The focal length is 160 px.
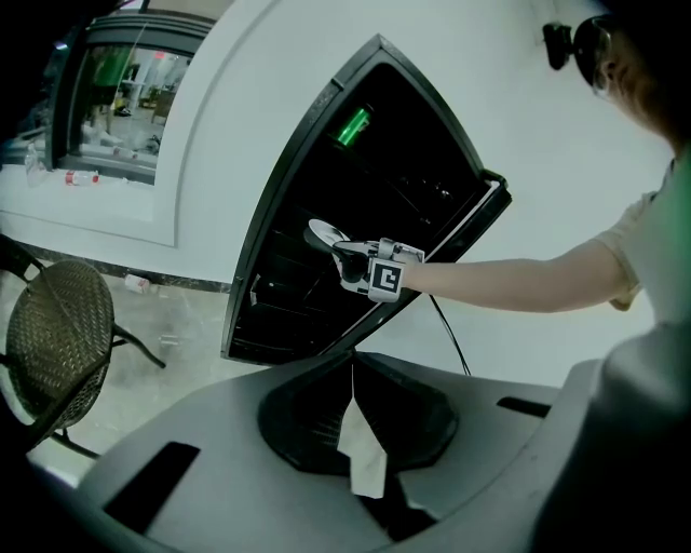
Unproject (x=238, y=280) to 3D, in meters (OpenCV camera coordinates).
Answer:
(-0.228, 0.009, 0.303)

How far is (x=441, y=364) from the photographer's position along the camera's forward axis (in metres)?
0.574

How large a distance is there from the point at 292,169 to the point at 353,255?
0.191 m

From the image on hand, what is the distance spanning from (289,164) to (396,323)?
75.1cm

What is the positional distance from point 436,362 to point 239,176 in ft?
3.272

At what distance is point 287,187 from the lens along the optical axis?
21.7cm

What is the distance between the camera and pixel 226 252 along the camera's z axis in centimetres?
58.2

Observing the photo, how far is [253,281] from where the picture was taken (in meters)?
0.384

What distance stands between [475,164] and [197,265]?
0.978m

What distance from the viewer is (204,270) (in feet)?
1.955

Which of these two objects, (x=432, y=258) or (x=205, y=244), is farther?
(x=205, y=244)

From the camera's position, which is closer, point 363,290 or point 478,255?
point 363,290

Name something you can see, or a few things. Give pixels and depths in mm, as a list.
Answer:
- green glow [350, 126]: 261 mm
- door [475, 221]: 277 mm

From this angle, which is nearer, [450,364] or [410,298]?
[410,298]

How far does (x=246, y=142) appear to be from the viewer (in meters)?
0.338

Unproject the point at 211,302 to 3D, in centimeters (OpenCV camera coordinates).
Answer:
(-66.9, 13.2, 65.7)

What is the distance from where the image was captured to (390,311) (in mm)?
406

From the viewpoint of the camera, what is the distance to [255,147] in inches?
14.02
